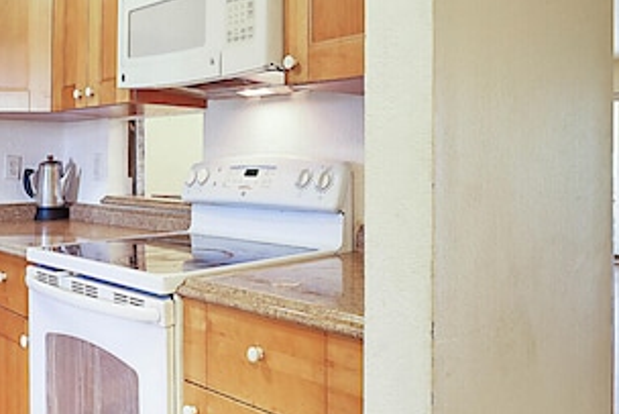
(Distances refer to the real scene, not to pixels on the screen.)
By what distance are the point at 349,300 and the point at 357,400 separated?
185 mm

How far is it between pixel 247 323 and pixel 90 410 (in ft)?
2.31

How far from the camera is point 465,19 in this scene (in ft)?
2.93

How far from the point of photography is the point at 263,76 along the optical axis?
5.76 feet

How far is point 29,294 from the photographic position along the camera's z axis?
199 cm

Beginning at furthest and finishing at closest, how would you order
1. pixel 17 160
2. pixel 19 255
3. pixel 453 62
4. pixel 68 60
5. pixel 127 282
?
pixel 17 160 → pixel 68 60 → pixel 19 255 → pixel 127 282 → pixel 453 62

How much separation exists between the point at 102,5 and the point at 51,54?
424 mm

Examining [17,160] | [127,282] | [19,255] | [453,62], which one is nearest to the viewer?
[453,62]

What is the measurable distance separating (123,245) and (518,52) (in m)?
1.43

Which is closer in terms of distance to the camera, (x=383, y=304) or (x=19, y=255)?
(x=383, y=304)

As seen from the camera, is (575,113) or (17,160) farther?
(17,160)

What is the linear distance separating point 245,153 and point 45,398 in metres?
0.98

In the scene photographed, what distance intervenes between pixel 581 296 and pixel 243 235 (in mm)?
1126

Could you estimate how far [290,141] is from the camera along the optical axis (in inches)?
83.4

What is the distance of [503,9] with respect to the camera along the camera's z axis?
0.98 metres

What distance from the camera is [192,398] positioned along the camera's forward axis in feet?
4.67

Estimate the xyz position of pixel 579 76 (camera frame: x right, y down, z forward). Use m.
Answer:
(0.57, -0.27, 1.26)

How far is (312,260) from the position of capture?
5.60 feet

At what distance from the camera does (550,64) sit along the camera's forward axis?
1.14 m

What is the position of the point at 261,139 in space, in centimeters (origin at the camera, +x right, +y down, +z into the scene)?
(-17, -24, 223)

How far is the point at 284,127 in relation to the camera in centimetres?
214

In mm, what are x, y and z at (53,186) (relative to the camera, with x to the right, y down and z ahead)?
(-1220, -108, 3105)

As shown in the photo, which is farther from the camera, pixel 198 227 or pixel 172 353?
pixel 198 227
